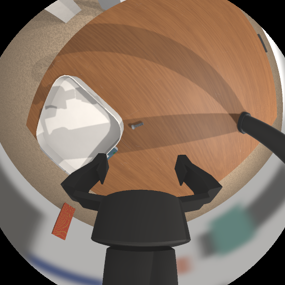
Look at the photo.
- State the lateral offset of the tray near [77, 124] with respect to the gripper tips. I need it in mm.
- left 194 millimetres
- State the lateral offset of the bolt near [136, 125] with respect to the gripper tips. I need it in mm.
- left 14 millimetres
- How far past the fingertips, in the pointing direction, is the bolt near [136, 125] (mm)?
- about 159 millimetres
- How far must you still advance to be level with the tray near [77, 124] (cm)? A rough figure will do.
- about 16 centimetres
